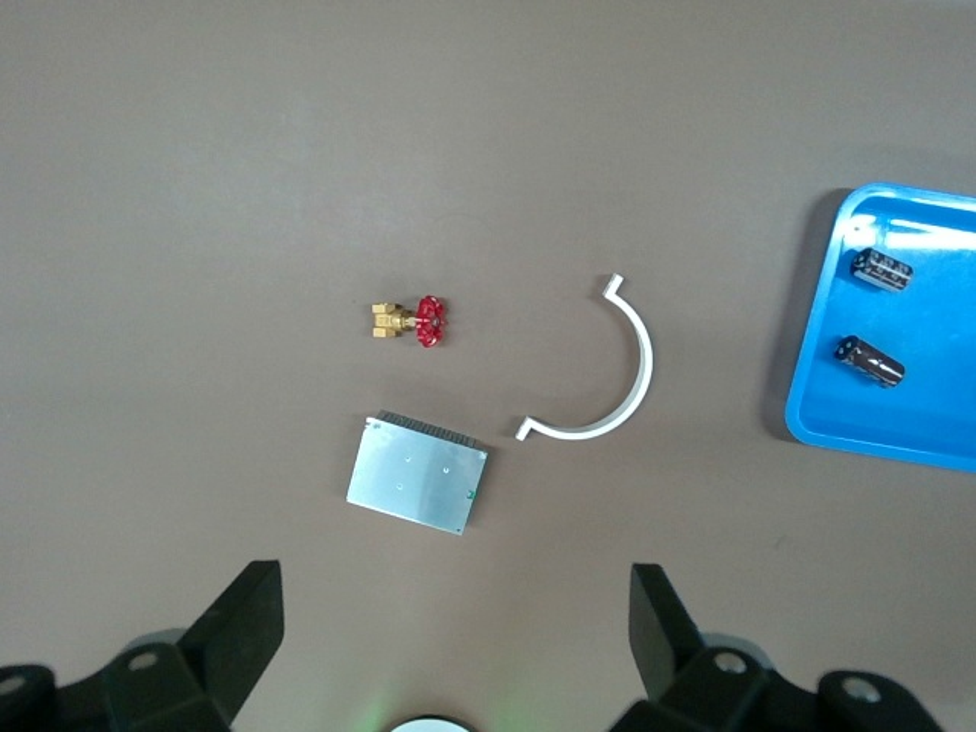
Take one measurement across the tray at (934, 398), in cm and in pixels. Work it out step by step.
Physical span ≈ 26.6 cm
Edge pixels: (876, 455), (919, 187)
Span in pixels = √((919 − 876)² + (455 − 187)²) = 271 px
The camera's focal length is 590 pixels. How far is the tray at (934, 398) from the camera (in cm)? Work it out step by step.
Depth = focal length × physical span / span in pixels = 590 × 26.6 / 271 = 57.9 cm
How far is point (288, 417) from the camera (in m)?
0.65
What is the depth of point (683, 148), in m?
0.59
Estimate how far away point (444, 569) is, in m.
0.68
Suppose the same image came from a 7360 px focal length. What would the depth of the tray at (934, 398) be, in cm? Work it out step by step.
Depth = focal length × physical span / span in pixels = 7360 × 26.6 / 271 = 722.4 cm
